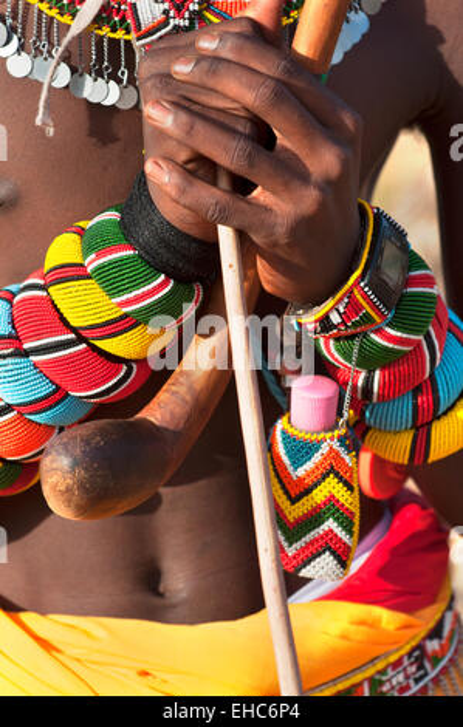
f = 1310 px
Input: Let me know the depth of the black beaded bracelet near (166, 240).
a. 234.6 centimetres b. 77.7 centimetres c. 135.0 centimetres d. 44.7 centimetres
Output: b
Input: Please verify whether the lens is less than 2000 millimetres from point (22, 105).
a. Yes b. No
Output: a
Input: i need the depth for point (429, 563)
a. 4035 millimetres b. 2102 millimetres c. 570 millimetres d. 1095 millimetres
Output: d
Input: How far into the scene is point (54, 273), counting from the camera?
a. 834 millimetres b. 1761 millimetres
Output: a
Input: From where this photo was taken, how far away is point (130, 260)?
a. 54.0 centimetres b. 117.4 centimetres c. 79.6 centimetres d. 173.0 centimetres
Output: c
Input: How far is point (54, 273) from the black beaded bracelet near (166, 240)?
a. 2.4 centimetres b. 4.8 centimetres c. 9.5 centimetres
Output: c
